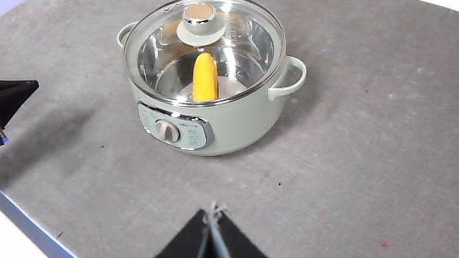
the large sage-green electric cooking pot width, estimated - 24 centimetres
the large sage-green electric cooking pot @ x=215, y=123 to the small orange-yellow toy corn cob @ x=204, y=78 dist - 11 centimetres
